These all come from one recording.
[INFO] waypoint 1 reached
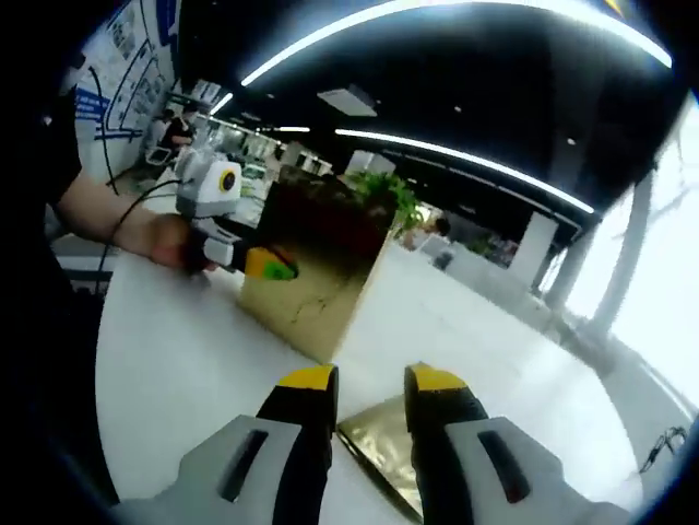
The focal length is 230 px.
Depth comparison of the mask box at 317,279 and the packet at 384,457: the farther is the mask box.
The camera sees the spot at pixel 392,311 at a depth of 44.4 centimeters.
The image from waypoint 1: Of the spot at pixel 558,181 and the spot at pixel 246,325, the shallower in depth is the spot at pixel 246,325.
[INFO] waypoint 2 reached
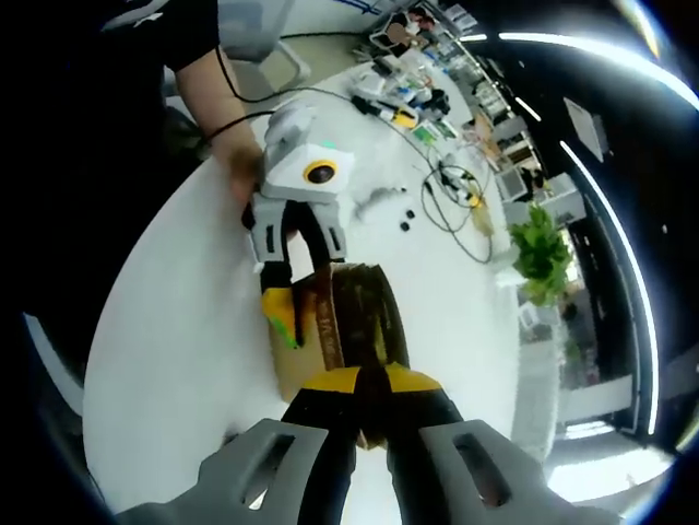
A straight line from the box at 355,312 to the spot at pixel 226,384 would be 18.3 centimeters long.
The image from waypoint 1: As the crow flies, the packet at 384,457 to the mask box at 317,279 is 17.0 centimeters.
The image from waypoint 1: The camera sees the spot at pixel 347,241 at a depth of 20.0 centimeters.
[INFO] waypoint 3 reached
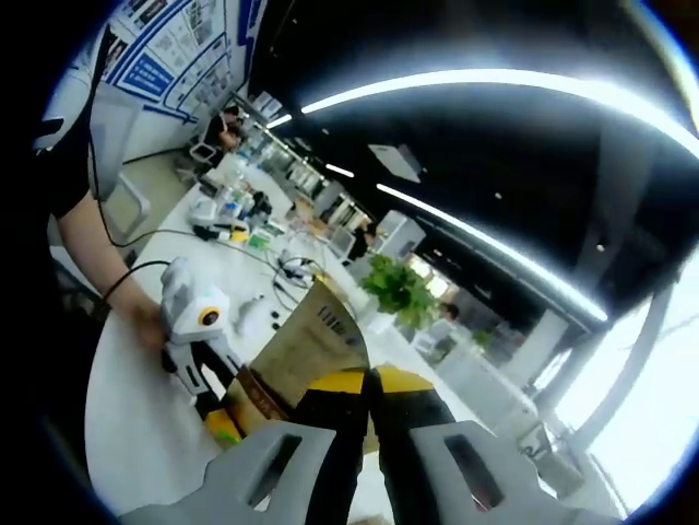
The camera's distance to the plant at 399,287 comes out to 88.0 centimeters.
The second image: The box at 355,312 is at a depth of 13.2 centimeters.
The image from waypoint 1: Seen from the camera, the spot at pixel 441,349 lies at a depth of 37.2 centimeters.
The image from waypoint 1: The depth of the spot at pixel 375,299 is 46.4 centimeters.
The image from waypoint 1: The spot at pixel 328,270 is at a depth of 21.0 centimeters.
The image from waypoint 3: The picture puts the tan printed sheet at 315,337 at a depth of 13.2 centimeters.
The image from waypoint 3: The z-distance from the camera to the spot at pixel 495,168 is 253.2 centimeters.
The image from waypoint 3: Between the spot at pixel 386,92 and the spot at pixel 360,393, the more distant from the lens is the spot at pixel 386,92.
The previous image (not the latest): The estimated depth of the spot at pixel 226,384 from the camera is 18.7 centimeters.
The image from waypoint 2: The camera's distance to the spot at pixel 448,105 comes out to 73.2 centimeters.
